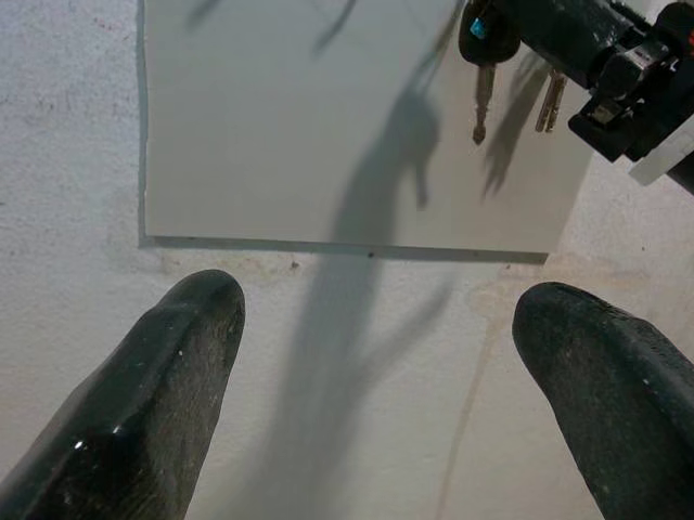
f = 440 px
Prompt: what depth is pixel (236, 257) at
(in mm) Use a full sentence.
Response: The z-distance from the camera to pixel (236, 257) is 284 millimetres.

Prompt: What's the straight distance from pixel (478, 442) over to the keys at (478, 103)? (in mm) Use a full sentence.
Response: The straight-line distance between pixel (478, 442) and the keys at (478, 103) is 322 millimetres.

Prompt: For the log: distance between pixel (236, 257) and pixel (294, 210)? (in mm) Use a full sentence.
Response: As the crow flies, pixel (236, 257) to pixel (294, 210) is 48 millimetres.

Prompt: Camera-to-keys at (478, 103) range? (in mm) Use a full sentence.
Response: The camera depth at the keys at (478, 103) is 281 millimetres.

